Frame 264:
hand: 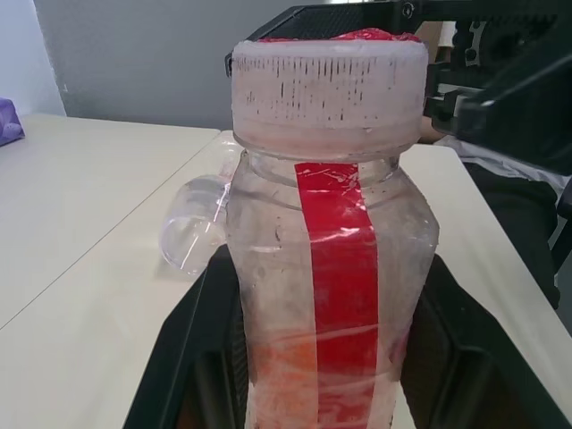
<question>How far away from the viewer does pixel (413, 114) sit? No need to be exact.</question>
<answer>6 centimetres</answer>
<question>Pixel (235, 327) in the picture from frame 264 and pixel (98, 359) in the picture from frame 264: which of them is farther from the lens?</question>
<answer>pixel (98, 359) in the picture from frame 264</answer>
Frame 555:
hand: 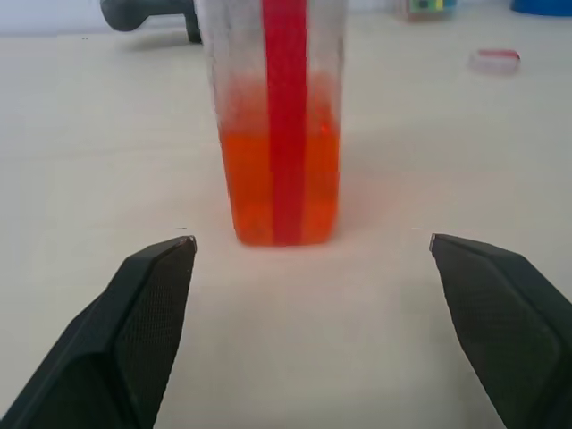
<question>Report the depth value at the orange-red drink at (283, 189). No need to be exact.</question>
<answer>13 centimetres</answer>
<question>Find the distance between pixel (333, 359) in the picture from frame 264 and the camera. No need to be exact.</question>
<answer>7 centimetres</answer>
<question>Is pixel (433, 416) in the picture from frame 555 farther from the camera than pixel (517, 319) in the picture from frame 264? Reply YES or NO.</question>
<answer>NO</answer>
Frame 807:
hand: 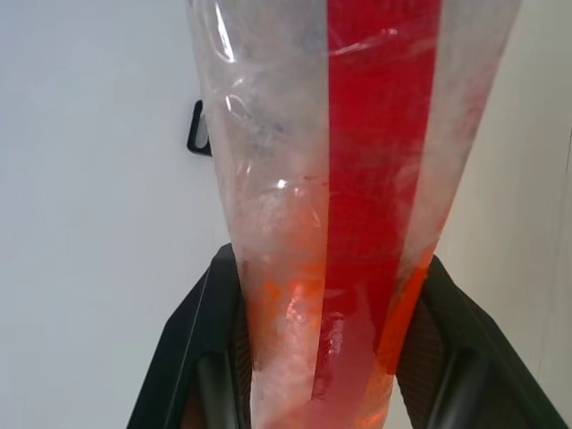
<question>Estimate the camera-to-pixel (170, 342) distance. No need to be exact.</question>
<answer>6 centimetres</answer>
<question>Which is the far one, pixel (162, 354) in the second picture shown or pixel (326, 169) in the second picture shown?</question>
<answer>pixel (326, 169) in the second picture shown</answer>
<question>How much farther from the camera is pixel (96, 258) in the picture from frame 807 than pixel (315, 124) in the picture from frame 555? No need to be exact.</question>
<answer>34 centimetres</answer>
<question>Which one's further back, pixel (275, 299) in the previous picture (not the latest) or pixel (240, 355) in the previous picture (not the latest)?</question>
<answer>pixel (275, 299) in the previous picture (not the latest)</answer>
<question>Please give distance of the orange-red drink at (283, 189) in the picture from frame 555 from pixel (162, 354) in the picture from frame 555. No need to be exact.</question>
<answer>7 centimetres</answer>
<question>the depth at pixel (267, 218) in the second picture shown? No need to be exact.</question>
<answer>13 centimetres</answer>
